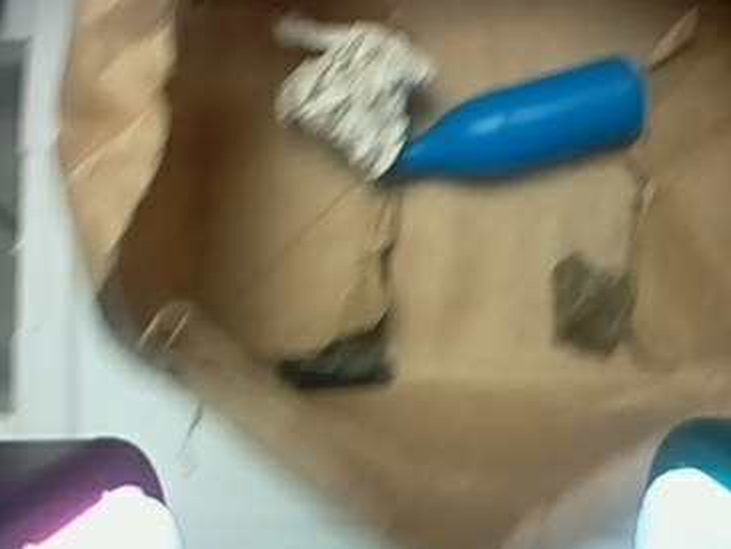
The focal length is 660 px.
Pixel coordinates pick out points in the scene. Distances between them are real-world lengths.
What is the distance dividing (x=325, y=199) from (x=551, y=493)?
0.524 ft

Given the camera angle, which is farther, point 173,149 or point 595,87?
point 173,149

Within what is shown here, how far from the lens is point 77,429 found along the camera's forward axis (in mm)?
302

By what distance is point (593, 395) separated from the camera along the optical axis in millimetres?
267

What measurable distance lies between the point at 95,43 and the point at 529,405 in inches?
8.07

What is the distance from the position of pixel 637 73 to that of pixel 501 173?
0.221ft

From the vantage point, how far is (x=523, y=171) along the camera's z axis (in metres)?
0.276

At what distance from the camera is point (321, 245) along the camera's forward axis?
11.13 inches

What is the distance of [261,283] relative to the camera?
0.286 m

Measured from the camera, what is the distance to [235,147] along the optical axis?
11.43 inches

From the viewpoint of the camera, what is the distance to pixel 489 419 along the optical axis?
26.5 centimetres

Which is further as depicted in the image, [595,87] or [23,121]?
[23,121]

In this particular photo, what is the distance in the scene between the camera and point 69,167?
18.3cm

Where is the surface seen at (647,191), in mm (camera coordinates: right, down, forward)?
(116, -34, 266)

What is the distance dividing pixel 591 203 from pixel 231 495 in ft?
0.655

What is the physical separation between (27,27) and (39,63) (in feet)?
0.086

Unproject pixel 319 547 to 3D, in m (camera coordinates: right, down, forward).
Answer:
(-0.020, 0.118, 0.287)

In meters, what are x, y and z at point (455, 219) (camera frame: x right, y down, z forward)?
(0.038, -0.023, 0.280)

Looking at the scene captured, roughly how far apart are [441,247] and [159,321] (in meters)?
0.147

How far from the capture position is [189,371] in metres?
0.161

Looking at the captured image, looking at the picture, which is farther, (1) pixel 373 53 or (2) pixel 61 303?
(2) pixel 61 303
